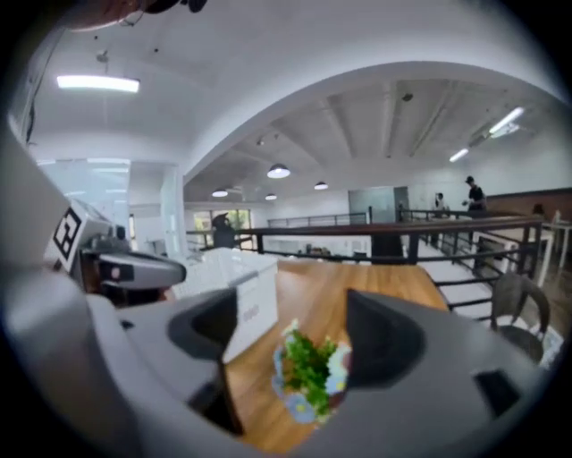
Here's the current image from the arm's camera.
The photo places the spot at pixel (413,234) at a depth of 62.6cm.
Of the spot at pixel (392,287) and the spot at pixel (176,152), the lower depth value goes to the spot at pixel (392,287).
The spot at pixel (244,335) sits 27.1cm from the camera.
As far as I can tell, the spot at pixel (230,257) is 51.3cm from the camera.
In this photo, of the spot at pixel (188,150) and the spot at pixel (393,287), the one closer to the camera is the spot at pixel (393,287).
